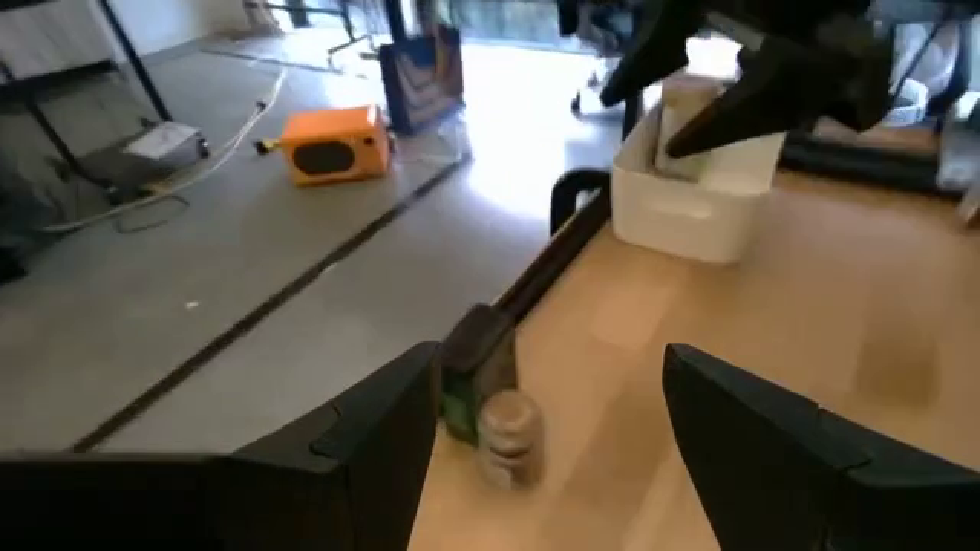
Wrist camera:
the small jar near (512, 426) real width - 3.7 centimeters
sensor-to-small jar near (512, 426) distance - 28.3 centimeters
